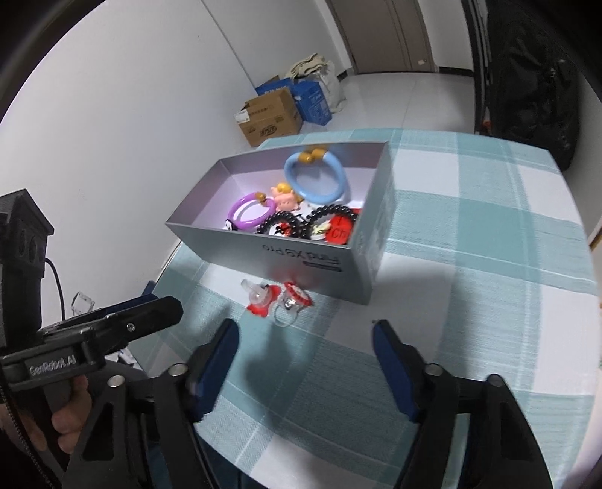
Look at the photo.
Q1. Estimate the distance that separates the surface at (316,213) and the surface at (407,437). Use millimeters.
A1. 176

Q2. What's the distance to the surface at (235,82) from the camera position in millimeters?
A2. 912

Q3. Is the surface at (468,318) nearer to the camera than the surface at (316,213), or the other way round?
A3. surface at (468,318)

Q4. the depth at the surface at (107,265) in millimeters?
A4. 664

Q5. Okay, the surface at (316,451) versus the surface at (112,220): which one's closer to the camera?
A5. surface at (316,451)

